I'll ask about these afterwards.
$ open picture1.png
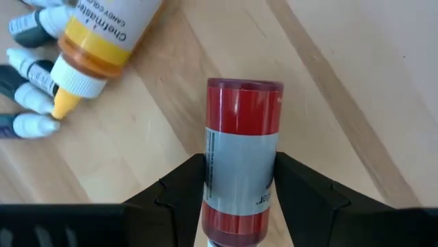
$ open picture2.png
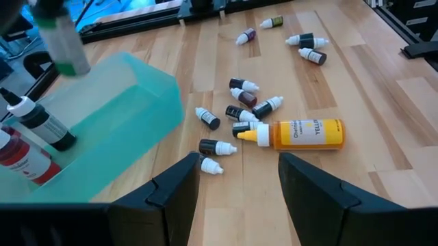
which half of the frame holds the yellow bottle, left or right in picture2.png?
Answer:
right
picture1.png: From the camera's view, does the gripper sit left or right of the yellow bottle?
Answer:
right
